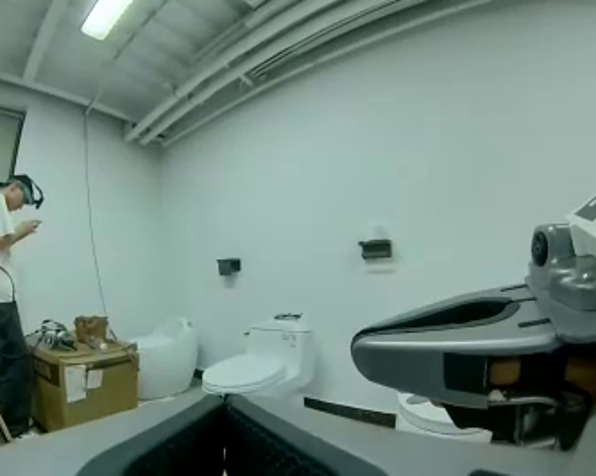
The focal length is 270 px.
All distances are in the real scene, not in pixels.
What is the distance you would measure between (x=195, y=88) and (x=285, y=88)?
0.857m

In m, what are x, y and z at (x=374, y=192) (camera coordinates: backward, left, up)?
(-1.804, -0.499, 0.294)

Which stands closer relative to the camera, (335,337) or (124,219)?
(335,337)

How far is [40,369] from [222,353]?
1506 millimetres

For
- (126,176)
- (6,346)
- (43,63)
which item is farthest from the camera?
(126,176)

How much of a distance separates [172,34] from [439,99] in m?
2.091

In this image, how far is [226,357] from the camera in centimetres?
216.4

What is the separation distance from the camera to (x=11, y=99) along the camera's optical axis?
150.1 cm

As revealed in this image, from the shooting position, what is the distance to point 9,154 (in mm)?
1564

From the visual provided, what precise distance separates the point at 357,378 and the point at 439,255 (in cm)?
91.5

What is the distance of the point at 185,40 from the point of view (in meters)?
1.974

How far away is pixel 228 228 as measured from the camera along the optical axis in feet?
7.640

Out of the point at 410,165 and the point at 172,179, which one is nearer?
the point at 410,165

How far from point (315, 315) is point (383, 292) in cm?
48.6

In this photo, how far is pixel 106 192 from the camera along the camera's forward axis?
2.307m

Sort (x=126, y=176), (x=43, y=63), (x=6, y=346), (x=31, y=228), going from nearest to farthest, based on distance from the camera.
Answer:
(x=6, y=346) < (x=31, y=228) < (x=43, y=63) < (x=126, y=176)

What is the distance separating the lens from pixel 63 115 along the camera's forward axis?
1.967m

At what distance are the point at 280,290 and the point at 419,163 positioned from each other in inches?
50.18

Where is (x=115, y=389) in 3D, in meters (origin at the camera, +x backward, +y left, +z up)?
(-1.108, 0.949, -0.829)

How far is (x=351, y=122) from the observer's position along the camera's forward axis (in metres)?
1.922

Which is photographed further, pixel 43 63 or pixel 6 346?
pixel 43 63

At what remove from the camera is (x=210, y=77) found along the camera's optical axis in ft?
7.277

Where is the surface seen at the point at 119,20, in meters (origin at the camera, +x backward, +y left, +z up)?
(-1.551, 1.271, 1.802)
